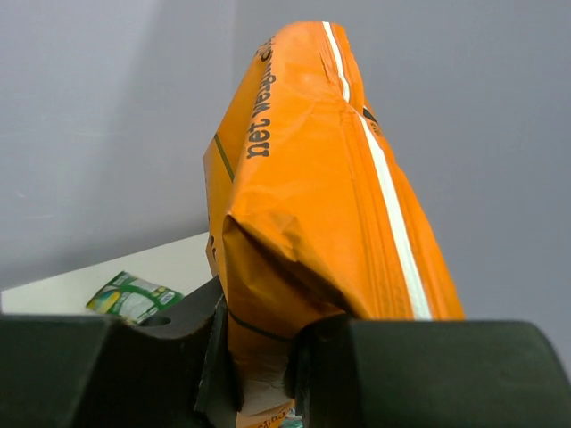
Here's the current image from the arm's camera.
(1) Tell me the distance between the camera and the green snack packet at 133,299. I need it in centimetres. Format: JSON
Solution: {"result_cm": 76.8}
